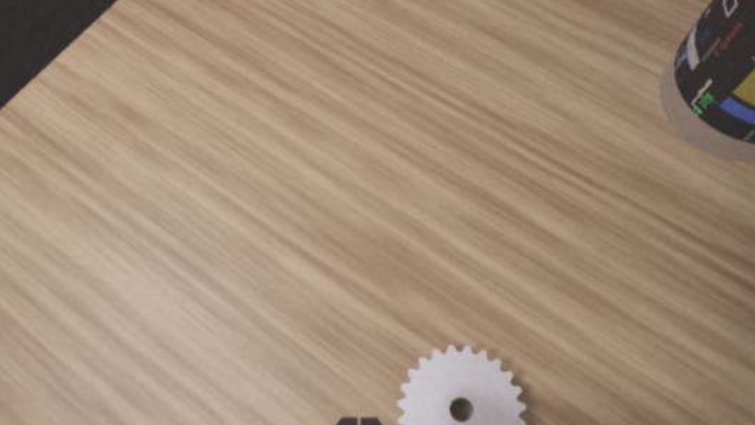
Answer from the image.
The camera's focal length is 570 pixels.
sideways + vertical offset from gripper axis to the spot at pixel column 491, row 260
Right: 54 millimetres, up: 7 millimetres
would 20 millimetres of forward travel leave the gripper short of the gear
Yes
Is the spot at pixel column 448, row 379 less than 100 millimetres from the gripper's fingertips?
Yes
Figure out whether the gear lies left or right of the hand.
Right
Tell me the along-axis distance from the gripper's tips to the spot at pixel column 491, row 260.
~96 millimetres
